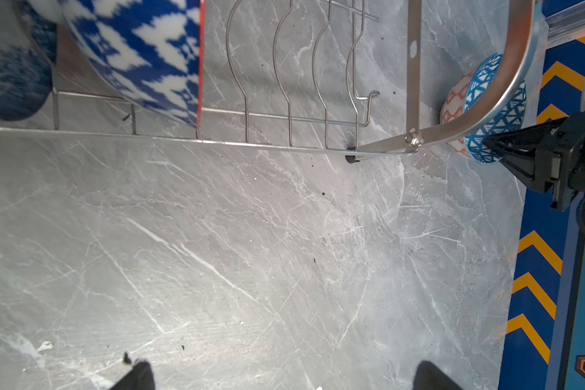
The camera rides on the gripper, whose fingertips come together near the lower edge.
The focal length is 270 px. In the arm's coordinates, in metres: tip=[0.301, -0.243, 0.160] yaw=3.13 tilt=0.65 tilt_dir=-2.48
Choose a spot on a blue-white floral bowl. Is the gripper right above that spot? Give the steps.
Blue-white floral bowl: at (136, 29)
Where the gripper would land: (190, 278)
Gap right in the image: about -0.040 m
Gap up in the image: about 0.107 m
Image right, in the arm's axes = (cos(yaw), sin(yaw)) = (cos(3.13), sin(3.13)) = (-1.000, 0.012)
Image up, in the arm's axes = (-sin(yaw), cos(yaw)) = (-0.012, -1.000)
Move = gap right * image right + gap up * image up = -0.040 * (-1.000, 0.012) + 0.107 * (-0.012, -1.000) = (0.039, -0.107) m
New position = tip + move = (0.301, -0.243) + (0.039, -0.107) = (0.340, -0.350) m
Length of the move = sqrt(0.039^2 + (-0.107)^2) = 0.114 m
Lined up (within 0.02 m)? 0.114 >= 0.02, so no
